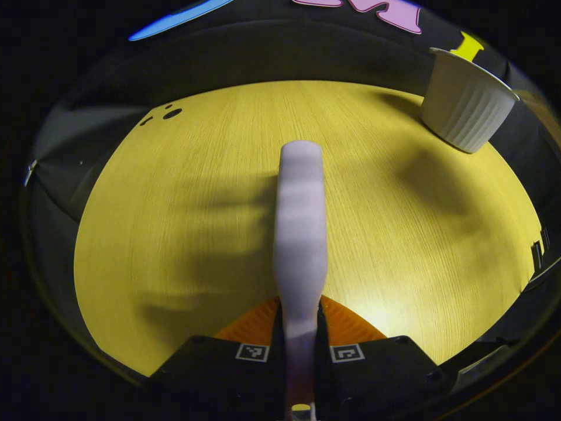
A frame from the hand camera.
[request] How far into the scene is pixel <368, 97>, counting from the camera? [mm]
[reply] 334 mm.
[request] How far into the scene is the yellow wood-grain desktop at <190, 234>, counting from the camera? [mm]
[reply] 177 mm.
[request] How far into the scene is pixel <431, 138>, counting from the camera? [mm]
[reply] 251 mm.
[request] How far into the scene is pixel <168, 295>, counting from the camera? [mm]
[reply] 143 mm.
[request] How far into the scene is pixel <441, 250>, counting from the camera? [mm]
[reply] 147 mm.
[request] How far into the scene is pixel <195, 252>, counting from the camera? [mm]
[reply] 167 mm.
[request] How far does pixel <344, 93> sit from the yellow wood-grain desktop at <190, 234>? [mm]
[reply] 446 mm.
